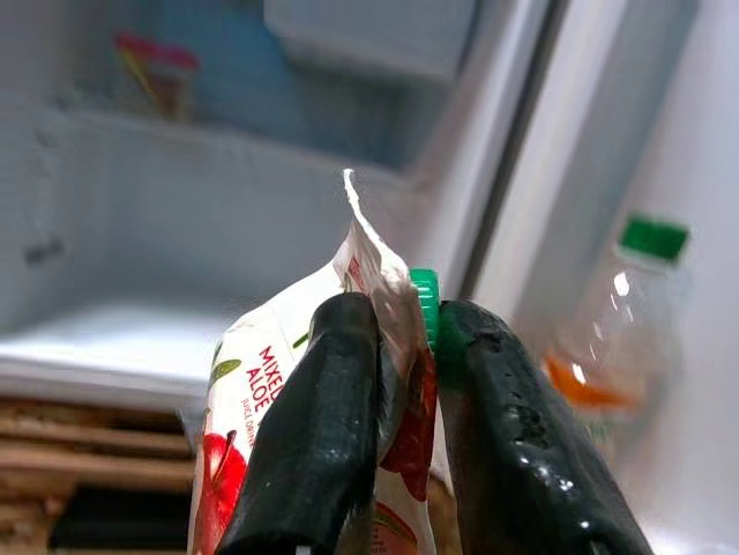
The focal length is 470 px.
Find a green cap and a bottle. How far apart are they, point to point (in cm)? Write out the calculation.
Green cap: pixel (661, 239), depth ≈ 22.8 cm
Bottle: pixel (612, 361), depth ≈ 23.6 cm
Difference in the image plane ≈ 6.4 cm
Depth difference = 23.6 - 22.8 = 0.8 cm
Straight-line distance = √(difference in the image plane² + depth difference²) = √(6.4² + 0.8²) = 6.4 cm
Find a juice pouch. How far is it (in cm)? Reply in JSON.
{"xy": [260, 349], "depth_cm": 13.7}
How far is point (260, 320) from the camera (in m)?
0.146
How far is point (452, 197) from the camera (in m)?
0.424
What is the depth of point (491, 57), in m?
0.400
